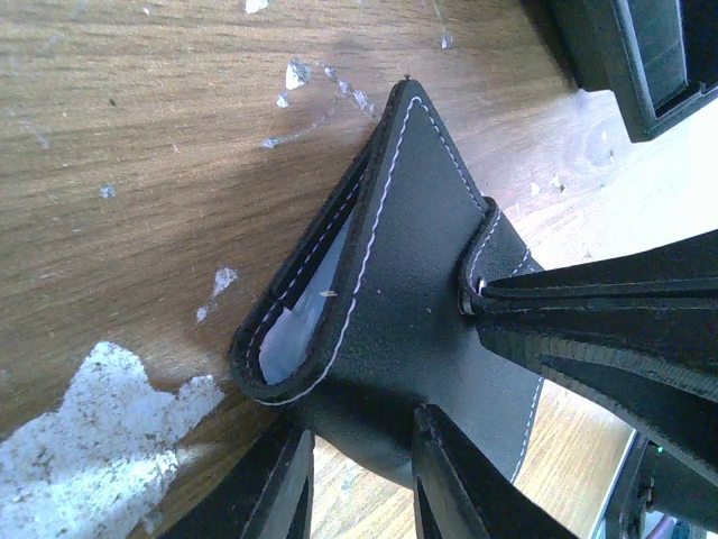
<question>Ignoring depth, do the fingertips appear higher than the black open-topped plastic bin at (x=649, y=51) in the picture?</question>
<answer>Nope.</answer>
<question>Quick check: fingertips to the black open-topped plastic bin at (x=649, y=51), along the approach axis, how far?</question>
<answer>106 mm more.</answer>
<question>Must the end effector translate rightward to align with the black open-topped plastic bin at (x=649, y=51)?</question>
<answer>Yep.</answer>
